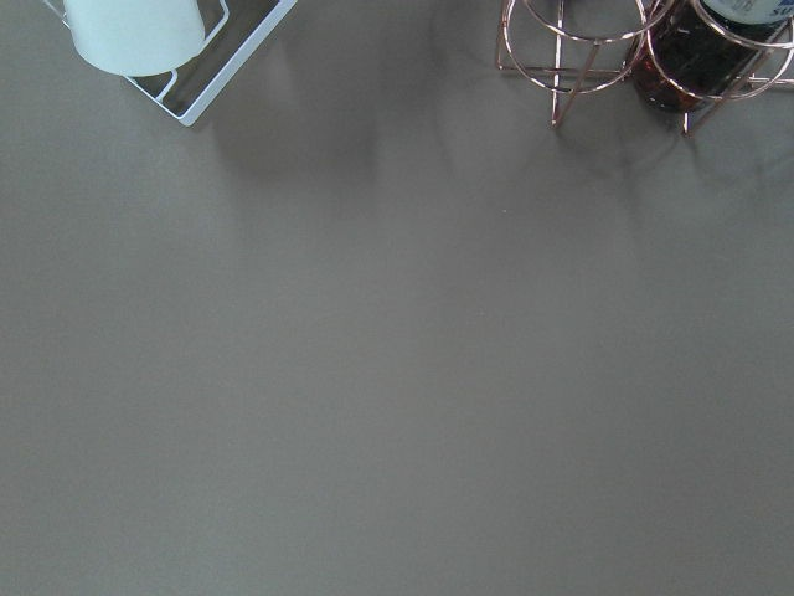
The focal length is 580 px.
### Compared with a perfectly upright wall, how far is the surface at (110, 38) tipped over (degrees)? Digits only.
25

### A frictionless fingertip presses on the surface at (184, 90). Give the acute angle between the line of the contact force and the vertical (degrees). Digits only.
10

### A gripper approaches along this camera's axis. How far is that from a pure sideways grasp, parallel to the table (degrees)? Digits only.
82

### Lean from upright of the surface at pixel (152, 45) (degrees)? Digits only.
19

